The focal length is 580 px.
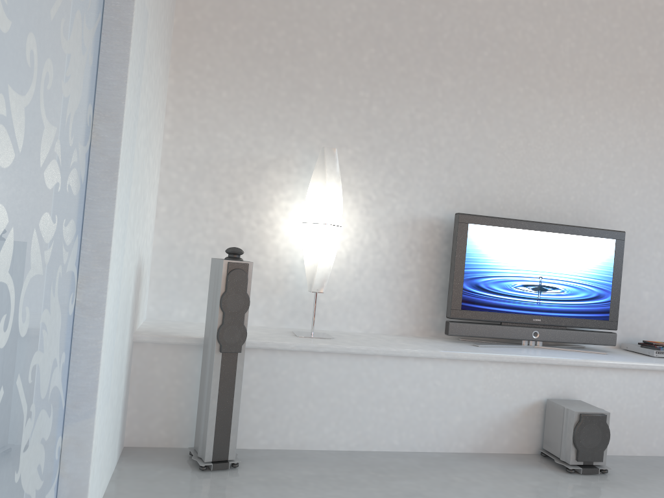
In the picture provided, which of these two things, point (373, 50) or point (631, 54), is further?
point (631, 54)

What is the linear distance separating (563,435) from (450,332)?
96 cm

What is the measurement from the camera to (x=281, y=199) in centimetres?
404

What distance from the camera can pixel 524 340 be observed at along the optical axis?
4.17 m

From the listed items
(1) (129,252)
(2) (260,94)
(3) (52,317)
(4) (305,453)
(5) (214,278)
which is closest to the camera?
(3) (52,317)

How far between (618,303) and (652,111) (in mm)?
1626

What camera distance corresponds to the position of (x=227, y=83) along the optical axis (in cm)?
396

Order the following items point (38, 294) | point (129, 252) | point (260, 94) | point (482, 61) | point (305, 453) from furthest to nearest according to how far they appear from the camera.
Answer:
point (482, 61) → point (260, 94) → point (305, 453) → point (129, 252) → point (38, 294)

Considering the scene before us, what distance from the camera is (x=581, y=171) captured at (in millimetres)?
4536

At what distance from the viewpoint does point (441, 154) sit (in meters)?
4.29

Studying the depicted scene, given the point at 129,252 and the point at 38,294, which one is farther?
the point at 129,252

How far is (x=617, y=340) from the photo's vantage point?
4.62 m

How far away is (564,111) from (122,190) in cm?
353

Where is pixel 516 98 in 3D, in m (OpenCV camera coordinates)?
(1.42, -1.15, 4.41)

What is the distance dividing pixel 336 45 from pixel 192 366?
2424 mm

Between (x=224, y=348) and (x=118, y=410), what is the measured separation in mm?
598

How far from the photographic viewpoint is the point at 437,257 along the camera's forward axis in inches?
169

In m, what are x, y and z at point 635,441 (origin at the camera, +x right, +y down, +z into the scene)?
(2.09, 1.33, 3.96)

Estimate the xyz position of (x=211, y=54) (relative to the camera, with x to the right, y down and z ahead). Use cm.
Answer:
(-82, -133, 393)

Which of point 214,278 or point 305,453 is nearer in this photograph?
point 214,278

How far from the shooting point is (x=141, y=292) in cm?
344

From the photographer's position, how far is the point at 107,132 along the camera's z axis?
2.12 meters

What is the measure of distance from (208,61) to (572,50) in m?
2.81
